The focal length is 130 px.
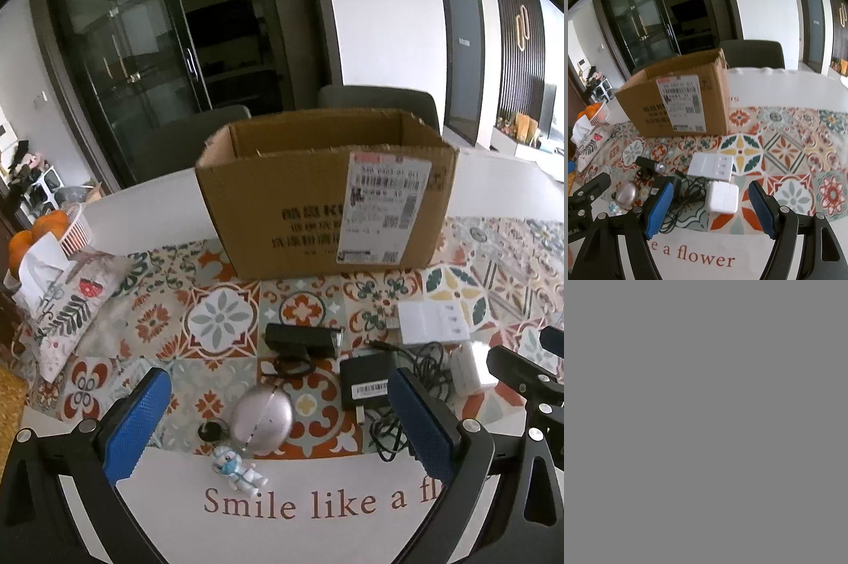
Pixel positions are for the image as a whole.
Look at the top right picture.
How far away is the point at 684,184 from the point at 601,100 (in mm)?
2157

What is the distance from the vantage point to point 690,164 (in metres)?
0.238

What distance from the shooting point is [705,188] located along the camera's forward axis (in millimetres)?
218

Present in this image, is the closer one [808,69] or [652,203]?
[652,203]

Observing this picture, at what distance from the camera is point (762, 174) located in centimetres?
21.3

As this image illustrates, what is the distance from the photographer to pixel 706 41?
248.1cm

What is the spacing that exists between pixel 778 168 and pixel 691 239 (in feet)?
0.629

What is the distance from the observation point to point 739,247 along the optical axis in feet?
0.470

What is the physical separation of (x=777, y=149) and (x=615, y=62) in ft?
6.633

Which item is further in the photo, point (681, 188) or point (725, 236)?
point (681, 188)

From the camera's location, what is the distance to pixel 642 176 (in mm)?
258

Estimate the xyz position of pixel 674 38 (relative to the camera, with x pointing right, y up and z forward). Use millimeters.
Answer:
(-380, 1135, 1131)

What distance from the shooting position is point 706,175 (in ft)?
0.715

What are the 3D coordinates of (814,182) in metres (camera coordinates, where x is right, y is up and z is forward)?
(0.192, -0.073, 0.172)

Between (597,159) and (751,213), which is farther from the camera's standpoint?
(597,159)

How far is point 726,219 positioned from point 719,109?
18.4cm

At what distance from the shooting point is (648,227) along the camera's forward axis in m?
0.060
